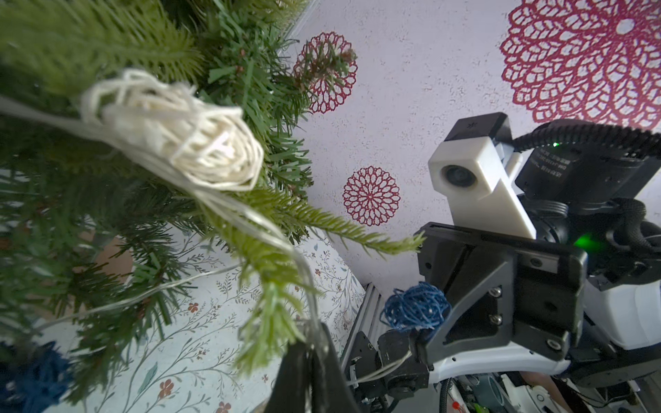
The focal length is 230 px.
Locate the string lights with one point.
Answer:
(179, 143)

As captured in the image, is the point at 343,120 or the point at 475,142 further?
the point at 343,120

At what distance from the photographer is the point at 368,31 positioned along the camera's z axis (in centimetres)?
63.0

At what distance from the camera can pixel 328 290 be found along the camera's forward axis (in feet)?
1.78

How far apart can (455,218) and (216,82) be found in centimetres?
17.6

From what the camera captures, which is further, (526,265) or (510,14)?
(510,14)

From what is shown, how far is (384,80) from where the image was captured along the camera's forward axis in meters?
0.63

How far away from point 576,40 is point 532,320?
643 mm

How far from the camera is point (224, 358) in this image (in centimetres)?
31.0

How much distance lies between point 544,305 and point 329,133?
66.0cm

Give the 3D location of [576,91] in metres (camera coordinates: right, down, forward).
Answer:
(0.549, -0.222, 0.481)

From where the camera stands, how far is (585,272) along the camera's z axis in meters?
0.13

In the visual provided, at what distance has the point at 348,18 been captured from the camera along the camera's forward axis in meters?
0.65

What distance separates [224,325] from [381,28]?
0.73 metres

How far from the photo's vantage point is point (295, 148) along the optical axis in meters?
0.15

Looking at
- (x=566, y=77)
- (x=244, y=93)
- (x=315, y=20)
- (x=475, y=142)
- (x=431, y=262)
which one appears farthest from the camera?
(x=315, y=20)

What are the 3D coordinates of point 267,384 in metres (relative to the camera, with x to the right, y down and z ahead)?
(-0.066, 0.240, 0.328)

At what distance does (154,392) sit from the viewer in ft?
0.80
